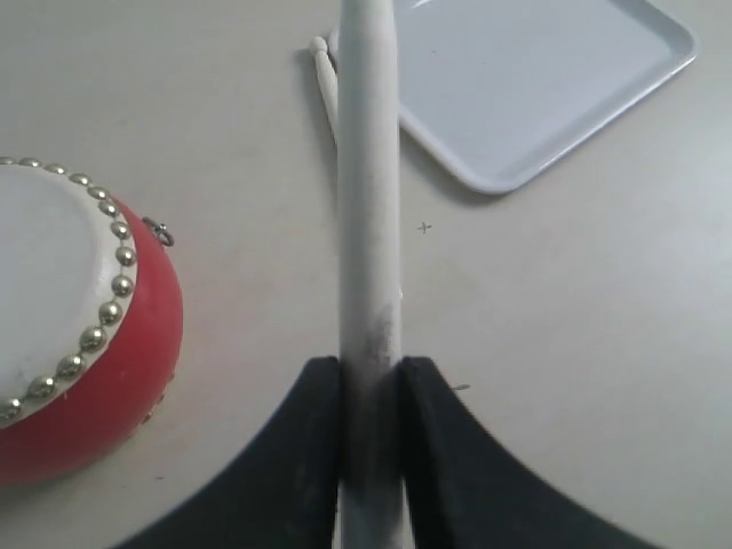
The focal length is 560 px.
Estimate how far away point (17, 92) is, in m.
0.404
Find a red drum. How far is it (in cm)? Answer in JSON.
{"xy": [93, 303], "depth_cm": 22.2}
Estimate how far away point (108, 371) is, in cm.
22.7
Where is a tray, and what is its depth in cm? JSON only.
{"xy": [509, 82], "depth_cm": 44.0}
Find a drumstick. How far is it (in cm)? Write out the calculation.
Location: (367, 132)
Endpoints: (340, 274), (400, 274)
Apparent size = 400 - 340 = 60 px
Physical size ≈ 1.3 cm
Distance = focal length × physical size / apparent size = 560 × 1.3 / 60 = 12.1 cm
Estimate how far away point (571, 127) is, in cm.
42.1
